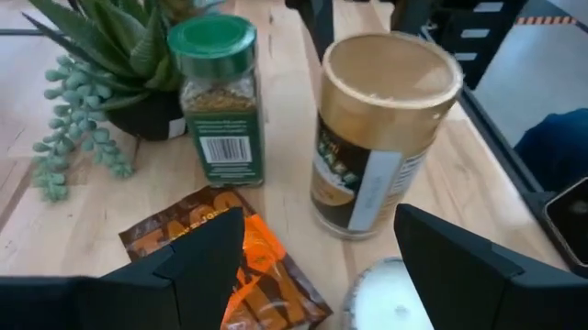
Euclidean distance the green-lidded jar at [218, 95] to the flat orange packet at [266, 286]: 10.1 cm
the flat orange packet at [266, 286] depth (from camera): 15.1 cm
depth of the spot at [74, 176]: 22.2 cm
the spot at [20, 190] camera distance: 21.3 cm
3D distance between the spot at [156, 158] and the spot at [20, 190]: 9.4 cm
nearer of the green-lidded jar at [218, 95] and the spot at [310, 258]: The green-lidded jar at [218, 95]
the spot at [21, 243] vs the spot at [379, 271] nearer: The spot at [379, 271]
